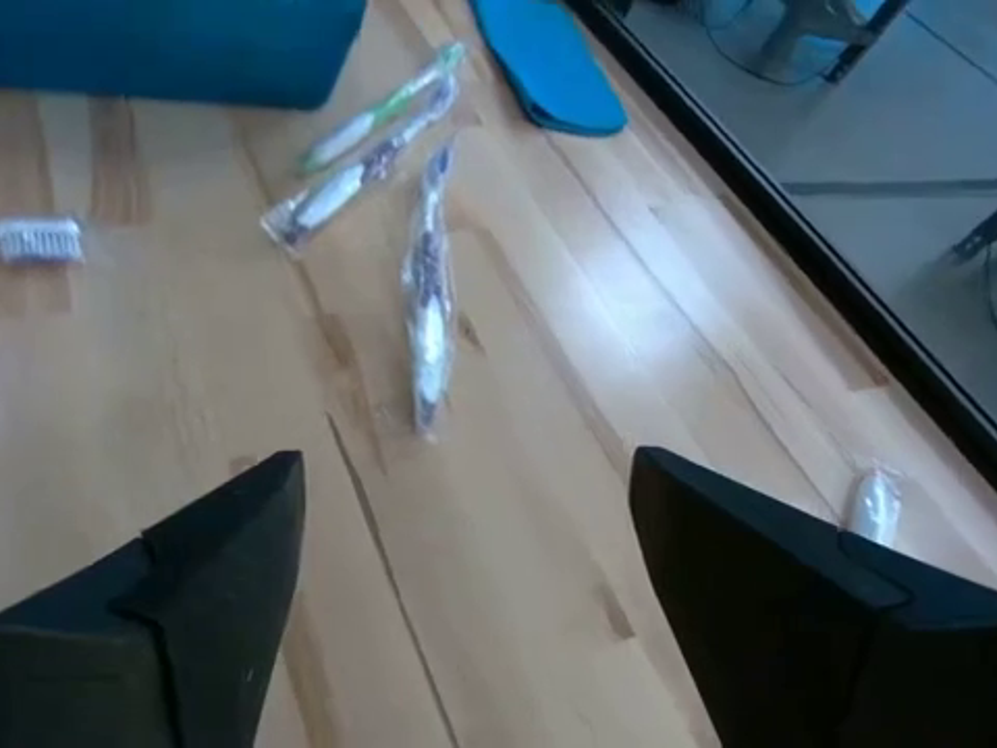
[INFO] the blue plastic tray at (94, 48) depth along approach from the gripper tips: 0.270 m
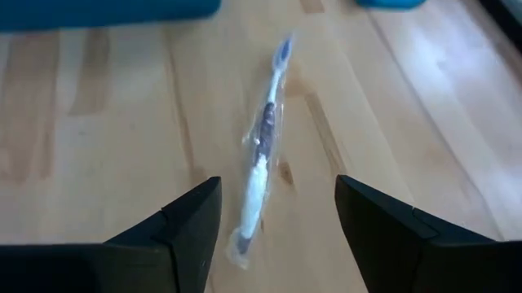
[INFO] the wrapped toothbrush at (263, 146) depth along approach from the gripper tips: 0.096 m
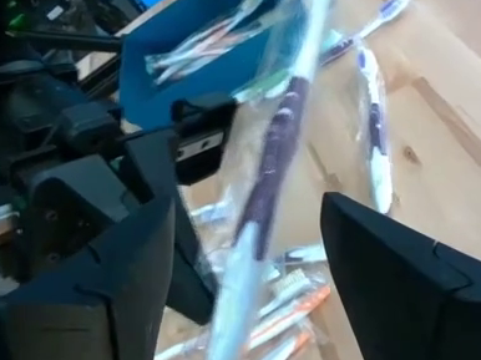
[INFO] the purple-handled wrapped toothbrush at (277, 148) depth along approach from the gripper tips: 0.043 m
